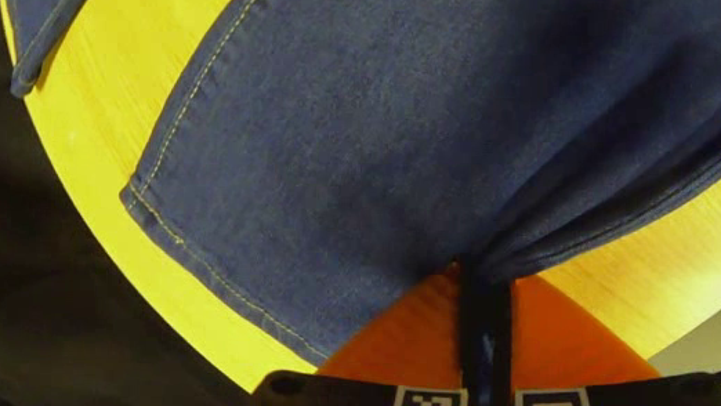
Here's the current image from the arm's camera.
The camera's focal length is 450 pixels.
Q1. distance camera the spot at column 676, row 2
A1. 8.5 centimetres

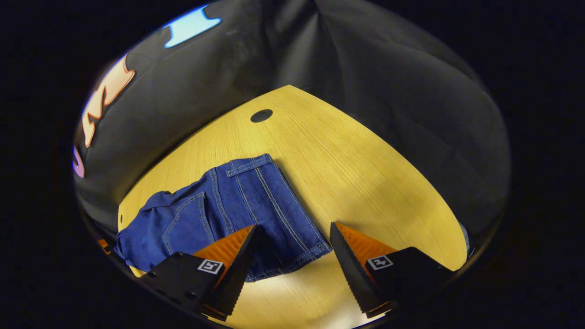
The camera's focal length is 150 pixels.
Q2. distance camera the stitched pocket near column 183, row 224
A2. 15.1 centimetres

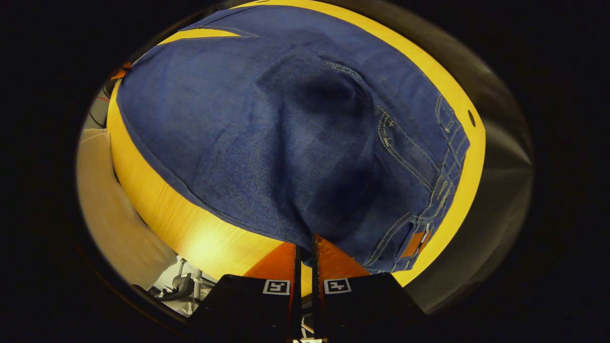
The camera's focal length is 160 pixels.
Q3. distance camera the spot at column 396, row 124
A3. 12.7 centimetres

